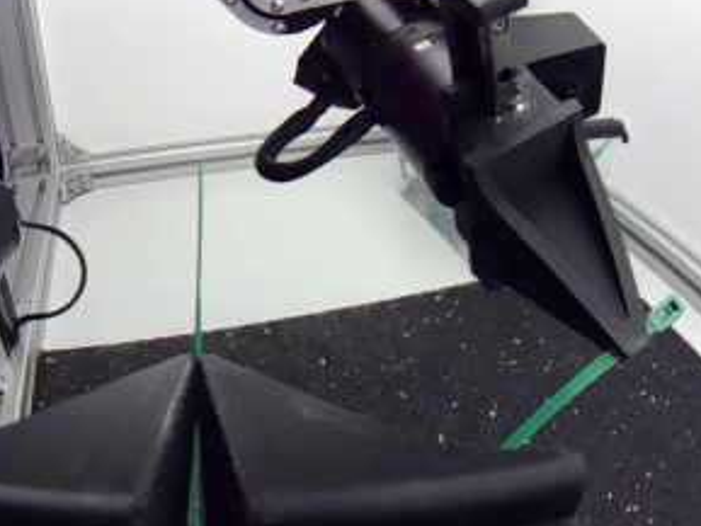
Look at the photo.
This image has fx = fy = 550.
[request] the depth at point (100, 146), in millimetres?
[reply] 703
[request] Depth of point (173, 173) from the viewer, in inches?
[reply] 28.7
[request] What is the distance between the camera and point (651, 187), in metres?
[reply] 0.647
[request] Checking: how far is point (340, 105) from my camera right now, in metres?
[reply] 0.275
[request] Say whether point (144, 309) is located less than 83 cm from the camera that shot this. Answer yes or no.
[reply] Yes
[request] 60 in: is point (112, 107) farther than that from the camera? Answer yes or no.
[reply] No
